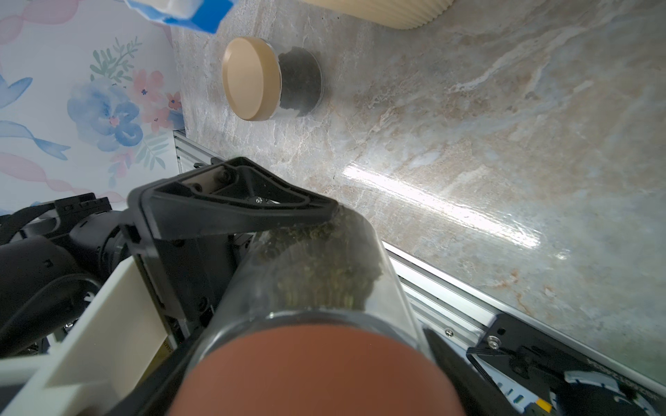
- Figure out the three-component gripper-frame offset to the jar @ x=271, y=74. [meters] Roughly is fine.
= left 0.05, then up 0.10, then forward 0.22
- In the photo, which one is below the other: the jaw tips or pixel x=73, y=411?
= pixel x=73, y=411
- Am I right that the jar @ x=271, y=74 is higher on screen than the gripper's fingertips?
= yes
